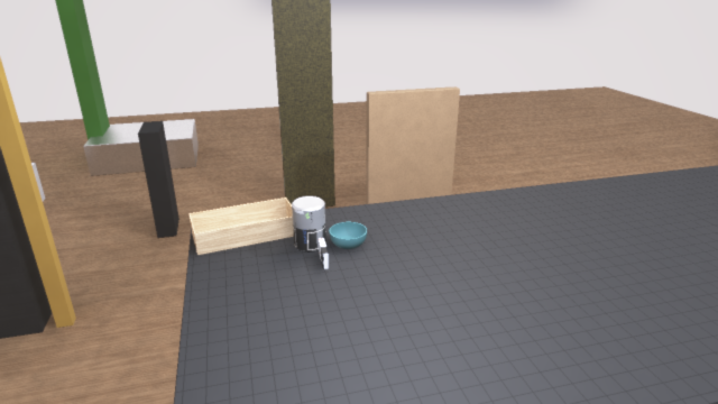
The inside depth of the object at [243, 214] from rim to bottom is 0.051 m.
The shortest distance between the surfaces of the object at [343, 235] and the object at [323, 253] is 0.028 m.
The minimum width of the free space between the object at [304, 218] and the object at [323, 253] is 0.008 m.
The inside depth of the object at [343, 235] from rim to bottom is 0.031 m.
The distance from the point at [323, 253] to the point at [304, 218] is 0.094 m.
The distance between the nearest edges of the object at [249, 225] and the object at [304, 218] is 0.021 m.
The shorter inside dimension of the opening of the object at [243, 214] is 0.111 m.
